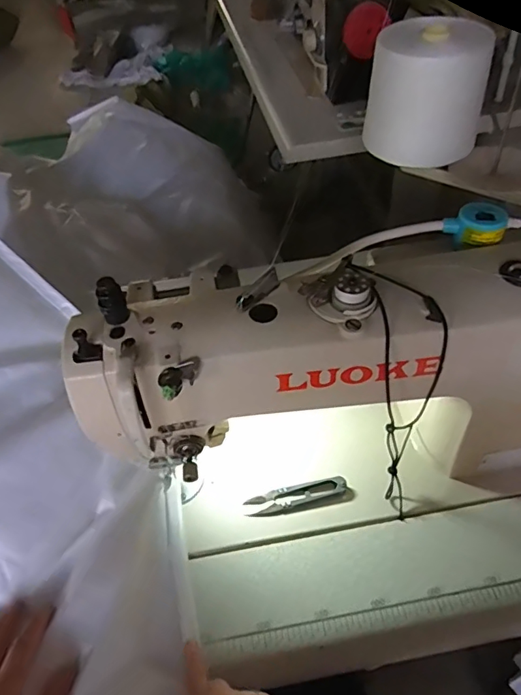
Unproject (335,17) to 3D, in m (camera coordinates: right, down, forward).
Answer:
(0.154, -0.673, 1.027)

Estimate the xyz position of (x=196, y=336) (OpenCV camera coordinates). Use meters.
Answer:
(-0.047, -0.008, 0.364)

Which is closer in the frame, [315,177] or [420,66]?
[420,66]

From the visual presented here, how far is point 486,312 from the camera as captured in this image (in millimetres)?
375

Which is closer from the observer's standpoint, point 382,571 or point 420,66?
point 382,571

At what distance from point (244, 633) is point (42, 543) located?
8.07 inches

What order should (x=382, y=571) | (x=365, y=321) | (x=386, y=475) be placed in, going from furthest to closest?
(x=386, y=475) → (x=382, y=571) → (x=365, y=321)

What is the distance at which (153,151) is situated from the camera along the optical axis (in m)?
1.55

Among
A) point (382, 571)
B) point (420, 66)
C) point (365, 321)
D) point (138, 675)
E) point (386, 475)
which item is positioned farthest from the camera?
point (420, 66)

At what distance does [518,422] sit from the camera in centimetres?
47.0

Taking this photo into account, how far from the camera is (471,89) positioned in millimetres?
656

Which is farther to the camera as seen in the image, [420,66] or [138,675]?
[420,66]

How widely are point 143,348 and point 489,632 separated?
391 millimetres

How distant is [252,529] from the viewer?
0.49 m

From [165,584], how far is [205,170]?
50.63 inches

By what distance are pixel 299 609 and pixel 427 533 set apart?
14.3 cm

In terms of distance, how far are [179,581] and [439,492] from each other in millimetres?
267

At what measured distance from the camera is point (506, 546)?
466 mm

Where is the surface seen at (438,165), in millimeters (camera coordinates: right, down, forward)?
(268, -274, 756)

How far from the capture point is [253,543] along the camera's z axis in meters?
0.48

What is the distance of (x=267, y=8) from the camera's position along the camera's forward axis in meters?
1.70

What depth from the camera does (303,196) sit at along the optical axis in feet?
7.33

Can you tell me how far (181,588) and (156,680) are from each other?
71 millimetres
